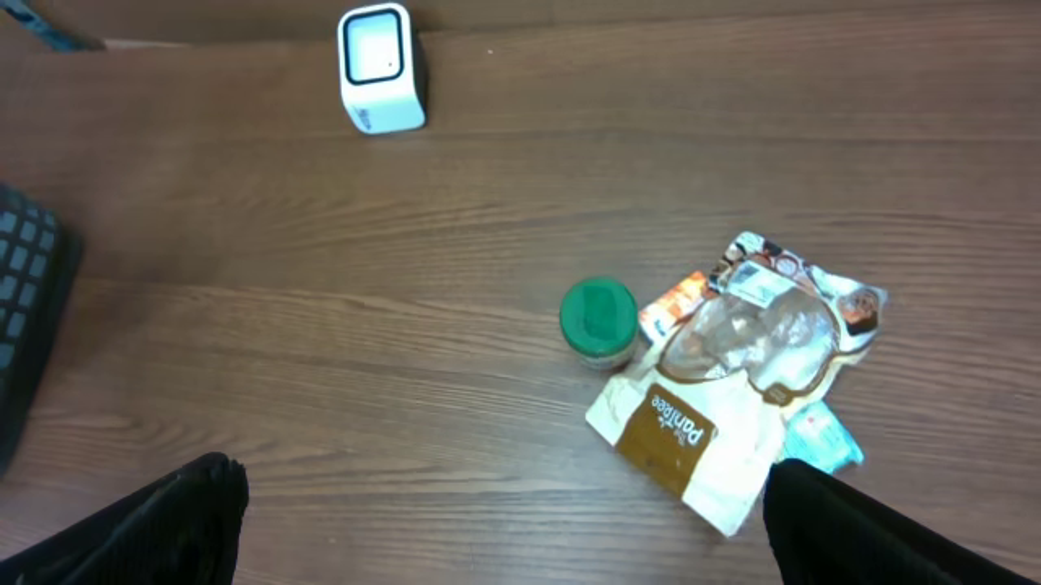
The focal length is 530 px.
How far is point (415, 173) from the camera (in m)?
0.629
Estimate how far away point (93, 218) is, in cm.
70.9
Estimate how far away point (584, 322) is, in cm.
43.9
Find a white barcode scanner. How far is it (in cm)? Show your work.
Position in the image: (378, 39)
Endpoints: (341, 71), (425, 66)
Size in pixels = √((425 − 341)² + (71 − 66)²) = 84 px
Real size ≈ 9.8 cm
Distance = focal length × real size ÷ size in pixels = 530 × 9.8 ÷ 84 = 61.8 cm
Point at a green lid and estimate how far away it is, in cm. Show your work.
Position in the image: (597, 307)
Endpoints: (598, 278), (598, 356)
Size in pixels = 356 − 278 = 78 px
Real size ≈ 6.6 cm
Distance = focal length × real size ÷ size in pixels = 530 × 6.6 ÷ 78 = 44.8 cm
